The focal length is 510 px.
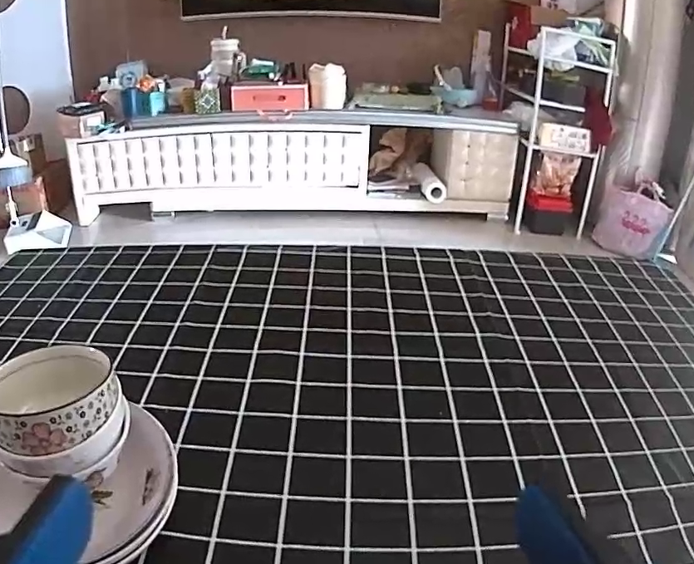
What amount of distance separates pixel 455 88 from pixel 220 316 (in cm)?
170.3

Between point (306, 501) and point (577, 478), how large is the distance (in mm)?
244

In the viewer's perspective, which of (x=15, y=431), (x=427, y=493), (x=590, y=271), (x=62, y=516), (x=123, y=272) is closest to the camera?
(x=62, y=516)

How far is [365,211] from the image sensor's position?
6.650 feet

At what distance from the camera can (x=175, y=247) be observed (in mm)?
753

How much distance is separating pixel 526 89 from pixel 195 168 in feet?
4.284

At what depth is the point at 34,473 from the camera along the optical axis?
0.898ft

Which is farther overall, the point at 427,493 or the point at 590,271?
the point at 590,271

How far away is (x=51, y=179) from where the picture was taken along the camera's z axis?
1.904m

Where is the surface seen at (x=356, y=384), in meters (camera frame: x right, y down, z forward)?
(0.010, 0.102, 0.505)

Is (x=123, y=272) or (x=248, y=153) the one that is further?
(x=248, y=153)

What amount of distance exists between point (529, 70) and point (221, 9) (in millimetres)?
1219

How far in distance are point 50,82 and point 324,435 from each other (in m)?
2.225

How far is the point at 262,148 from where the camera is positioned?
1805 millimetres

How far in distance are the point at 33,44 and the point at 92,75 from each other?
34.1 centimetres

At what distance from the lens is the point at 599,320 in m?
0.633

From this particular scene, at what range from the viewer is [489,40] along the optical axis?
1.947 metres

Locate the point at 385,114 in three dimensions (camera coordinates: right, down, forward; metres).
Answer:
(0.145, -0.610, 1.778)

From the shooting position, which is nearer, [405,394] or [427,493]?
[427,493]

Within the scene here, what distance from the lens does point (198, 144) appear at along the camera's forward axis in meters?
1.777

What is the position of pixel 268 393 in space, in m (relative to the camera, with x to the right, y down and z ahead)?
(-0.077, 0.108, 0.484)

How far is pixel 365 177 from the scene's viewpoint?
189.8 centimetres

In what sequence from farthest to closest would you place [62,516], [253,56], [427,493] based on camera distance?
[253,56], [427,493], [62,516]
